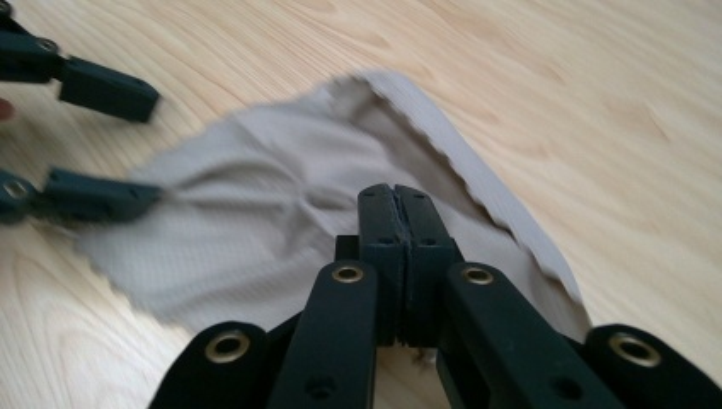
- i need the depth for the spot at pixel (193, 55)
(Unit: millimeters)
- about 226 mm
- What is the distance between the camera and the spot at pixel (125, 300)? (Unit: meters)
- about 0.156 m
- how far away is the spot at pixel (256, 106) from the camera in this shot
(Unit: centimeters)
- about 20.0 cm
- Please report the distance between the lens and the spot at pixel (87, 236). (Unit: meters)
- about 0.169 m
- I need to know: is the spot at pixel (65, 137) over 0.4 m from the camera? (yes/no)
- no
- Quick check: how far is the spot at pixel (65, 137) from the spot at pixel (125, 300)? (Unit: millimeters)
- about 102 mm
